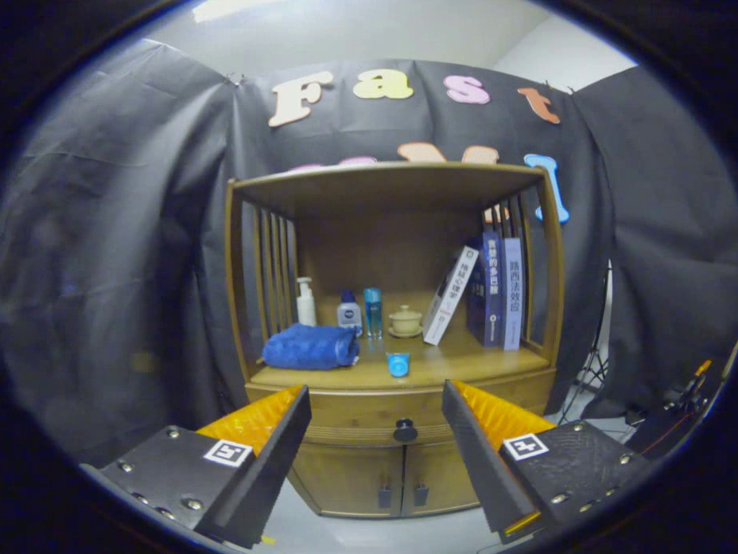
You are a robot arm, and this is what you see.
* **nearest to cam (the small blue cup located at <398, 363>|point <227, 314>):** the small blue cup located at <398, 363>
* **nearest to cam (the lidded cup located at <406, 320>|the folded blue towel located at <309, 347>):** the folded blue towel
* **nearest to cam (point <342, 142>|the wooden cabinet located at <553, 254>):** the wooden cabinet located at <553, 254>
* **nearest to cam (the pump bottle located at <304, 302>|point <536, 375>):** point <536, 375>
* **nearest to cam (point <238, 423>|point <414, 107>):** point <238, 423>
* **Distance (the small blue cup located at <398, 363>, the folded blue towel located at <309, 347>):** 15.9 centimeters
